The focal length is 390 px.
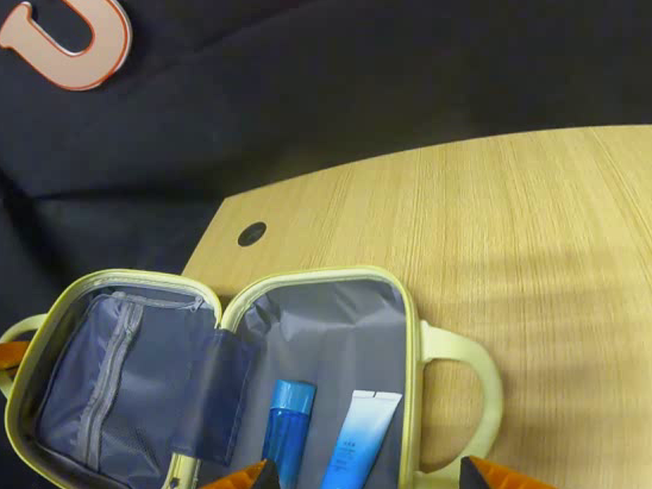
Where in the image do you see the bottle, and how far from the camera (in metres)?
[286,425], 0.299 metres

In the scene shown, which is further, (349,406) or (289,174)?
(289,174)

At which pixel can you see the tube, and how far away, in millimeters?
(358, 434), 266 millimeters

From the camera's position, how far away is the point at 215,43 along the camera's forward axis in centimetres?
42.0

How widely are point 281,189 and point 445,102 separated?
1.112 feet

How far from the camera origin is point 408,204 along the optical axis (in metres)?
0.500

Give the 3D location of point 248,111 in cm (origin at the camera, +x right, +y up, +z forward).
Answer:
(-11.6, 22.7, 52.8)

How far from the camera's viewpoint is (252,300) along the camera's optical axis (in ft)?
1.310

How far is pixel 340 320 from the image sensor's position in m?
0.376

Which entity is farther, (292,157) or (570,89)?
(292,157)

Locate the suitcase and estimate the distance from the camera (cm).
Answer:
(332,342), 36.6 cm

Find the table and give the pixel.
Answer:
(641, 342)

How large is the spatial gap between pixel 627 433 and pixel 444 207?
35.7 cm

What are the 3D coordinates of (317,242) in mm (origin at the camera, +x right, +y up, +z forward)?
(-12, 4, 530)

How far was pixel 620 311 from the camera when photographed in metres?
0.264

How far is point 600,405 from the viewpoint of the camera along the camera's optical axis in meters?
0.219

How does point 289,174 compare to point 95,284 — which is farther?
point 289,174

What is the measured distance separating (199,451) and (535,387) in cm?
30.1

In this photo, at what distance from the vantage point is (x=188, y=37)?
409mm

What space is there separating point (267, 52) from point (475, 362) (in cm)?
46.5

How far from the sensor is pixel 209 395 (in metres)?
0.318
